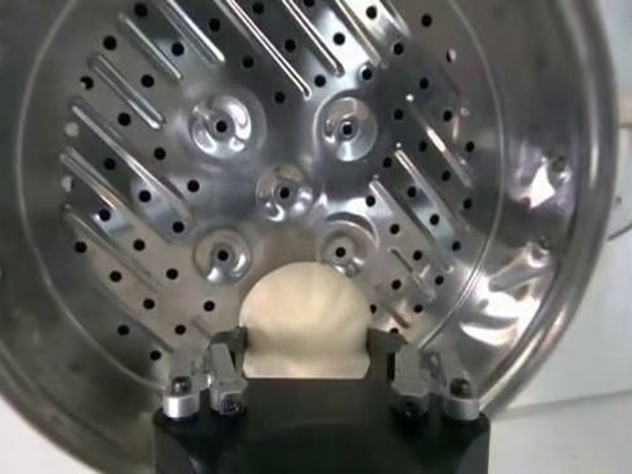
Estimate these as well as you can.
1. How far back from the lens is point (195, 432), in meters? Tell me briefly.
From where the picture was taken, point (195, 432) is about 0.130 m away.
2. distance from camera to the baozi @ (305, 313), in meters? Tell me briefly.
From where the picture was taken, the baozi @ (305, 313) is about 0.227 m away.
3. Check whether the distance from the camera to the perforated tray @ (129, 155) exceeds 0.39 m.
No
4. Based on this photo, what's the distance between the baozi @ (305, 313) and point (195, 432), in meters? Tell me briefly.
Measured in 3D, the distance from the baozi @ (305, 313) to point (195, 432) is 0.105 m.
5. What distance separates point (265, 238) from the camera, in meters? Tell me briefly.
The range from the camera to point (265, 238) is 0.249 m.
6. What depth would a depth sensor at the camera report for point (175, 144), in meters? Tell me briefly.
The distance between the lens and point (175, 144) is 0.225 m.
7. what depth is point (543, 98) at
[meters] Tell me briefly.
Point (543, 98) appears at a camera distance of 0.231 m.
